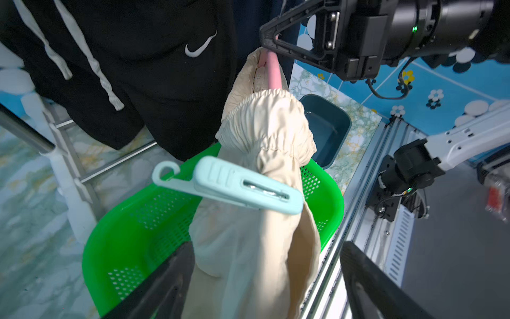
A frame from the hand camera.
To aim at the bunched waistband at (265, 132), where should the TCP go, across and up or down? I need it in cm.
Answer:
0.1 centimeters right; 4.7 centimeters up.
Am I, at my fingertips, closer than 5 centimeters to the mint-green clothespin at (234, 185)? Yes or no?
Answer:
Yes.
If the hand keeps moving straight where it points, how far until the fingertips are level with the bunched waistband at (265, 132)? I need it in cm.
Answer:
4.1 centimeters.
